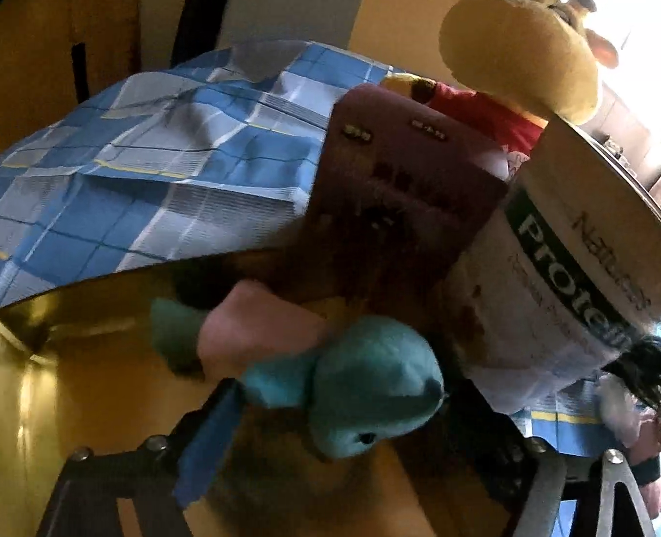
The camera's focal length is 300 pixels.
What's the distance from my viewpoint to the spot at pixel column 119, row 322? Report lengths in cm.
That's 15.6 centimetres.
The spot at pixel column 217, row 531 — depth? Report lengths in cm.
It's about 10.1 centimetres away.
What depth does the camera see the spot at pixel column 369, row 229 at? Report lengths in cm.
18.6 centimetres or so.
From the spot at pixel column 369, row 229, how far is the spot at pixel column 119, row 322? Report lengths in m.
I get 0.171 metres.
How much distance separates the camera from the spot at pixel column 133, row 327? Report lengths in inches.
I'd estimate 6.3 inches.
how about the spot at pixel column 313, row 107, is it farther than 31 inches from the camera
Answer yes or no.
no
